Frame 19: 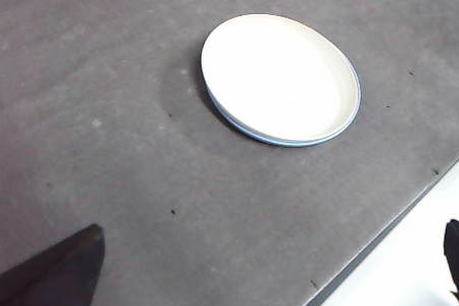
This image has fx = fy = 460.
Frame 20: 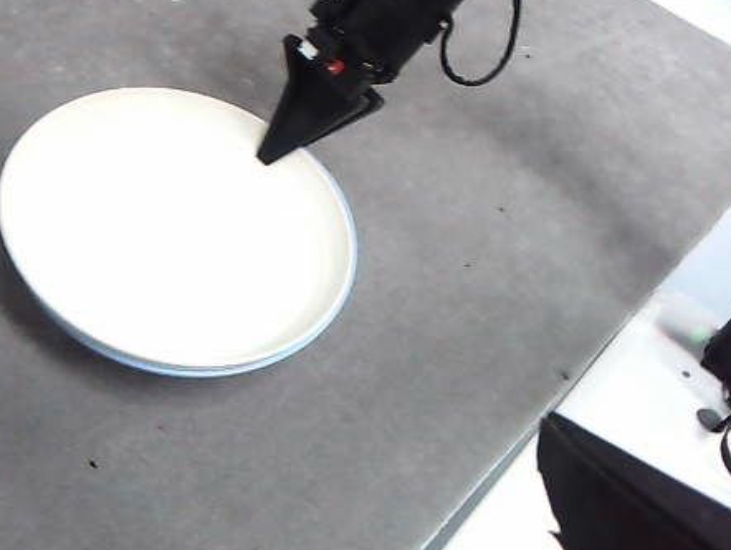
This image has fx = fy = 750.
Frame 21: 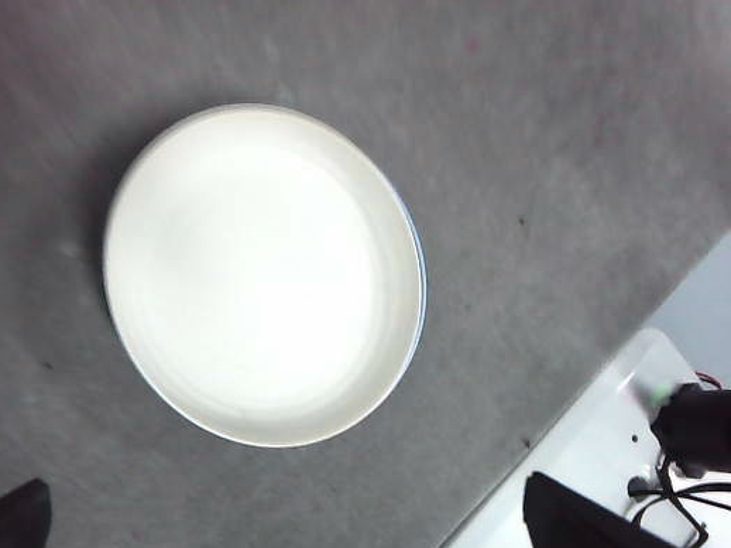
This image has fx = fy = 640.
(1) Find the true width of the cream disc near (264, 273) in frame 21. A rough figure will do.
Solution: 8 inches.
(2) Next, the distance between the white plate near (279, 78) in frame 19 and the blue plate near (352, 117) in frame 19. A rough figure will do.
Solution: 4 inches.
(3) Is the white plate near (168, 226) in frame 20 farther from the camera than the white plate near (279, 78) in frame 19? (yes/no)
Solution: No.
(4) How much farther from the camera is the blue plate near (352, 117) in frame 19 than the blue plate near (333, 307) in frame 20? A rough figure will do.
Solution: 4 inches.
